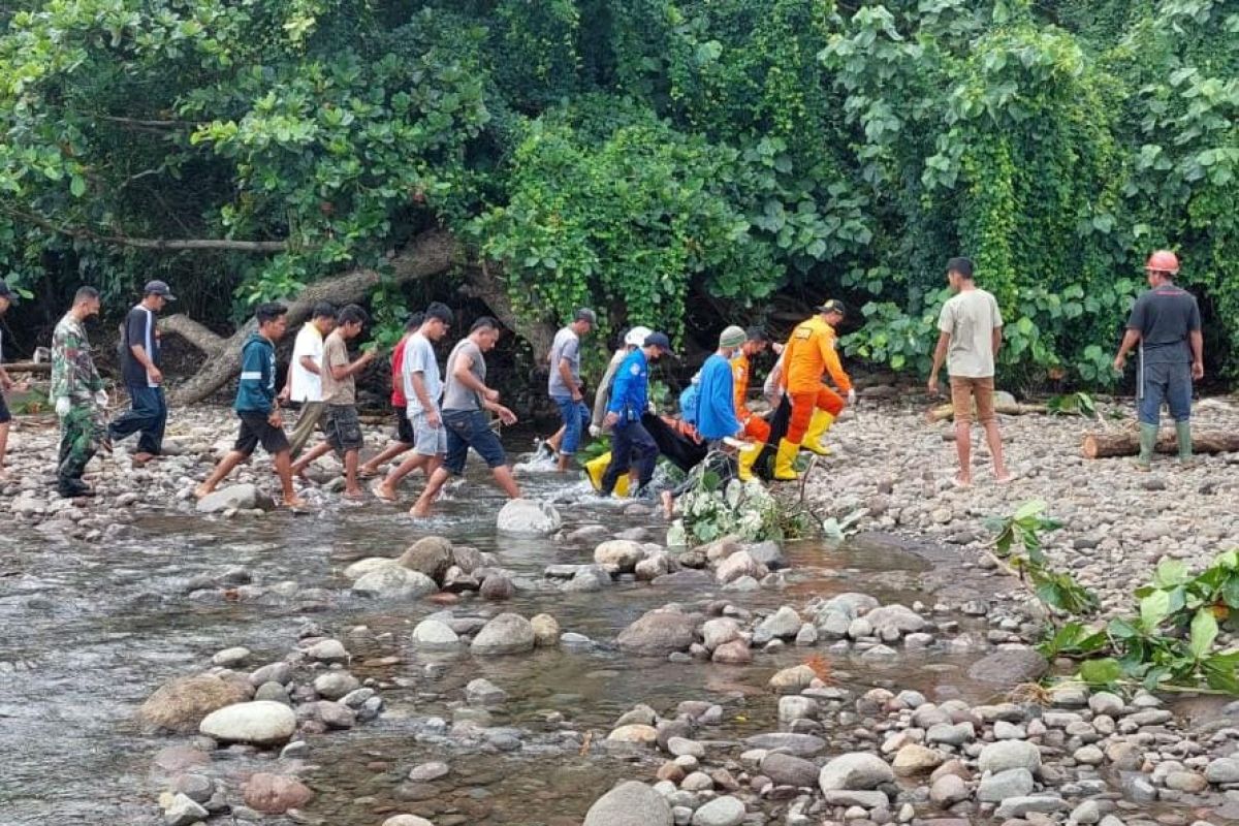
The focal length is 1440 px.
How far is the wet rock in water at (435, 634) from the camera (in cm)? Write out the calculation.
Edges: (410, 635), (459, 638)
Real size: about 26.8 cm
Apparent size = sqrt((459 - 410)^2 + (638 - 635)^2) = 49 px
Distance from the camera = focal length * real size / apparent size = 1440 * 26.8 / 49 = 787.6 cm
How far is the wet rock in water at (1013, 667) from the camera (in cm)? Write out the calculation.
Edges: (969, 667), (1048, 667)
Real size: about 38.3 cm
Apparent size = 1048 - 969 = 79 px
Distance from the camera = focal length * real size / apparent size = 1440 * 38.3 / 79 = 698.1 cm
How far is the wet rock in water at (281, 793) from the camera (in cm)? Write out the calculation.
Edges: (242, 793), (313, 794)
Real size: about 26.9 cm
Apparent size = sqrt((313 - 242)^2 + (794 - 793)^2) = 71 px
Distance from the camera = focal length * real size / apparent size = 1440 * 26.9 / 71 = 545.6 cm
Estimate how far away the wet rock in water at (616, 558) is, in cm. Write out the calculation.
Edges: (592, 555), (644, 556)
Real size: about 34.8 cm
Apparent size = sqrt((644 - 592)^2 + (556 - 555)^2) = 52 px
Distance from the camera = focal length * real size / apparent size = 1440 * 34.8 / 52 = 963.7 cm
